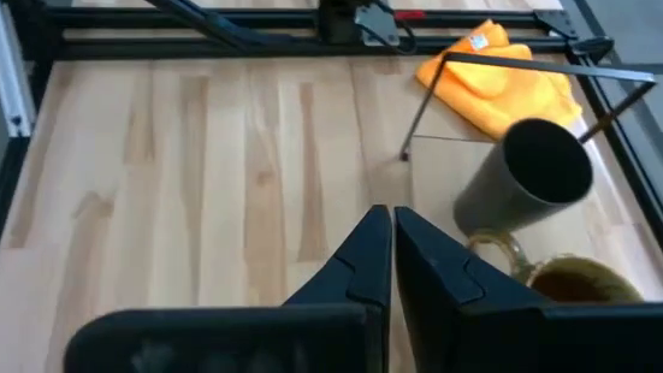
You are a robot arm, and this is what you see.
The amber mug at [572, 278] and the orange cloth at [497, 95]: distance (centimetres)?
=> 29 centimetres.
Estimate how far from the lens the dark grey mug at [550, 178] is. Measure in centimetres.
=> 34 centimetres.
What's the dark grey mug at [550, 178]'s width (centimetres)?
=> 7 centimetres.
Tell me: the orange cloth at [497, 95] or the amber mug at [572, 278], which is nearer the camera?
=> The amber mug.
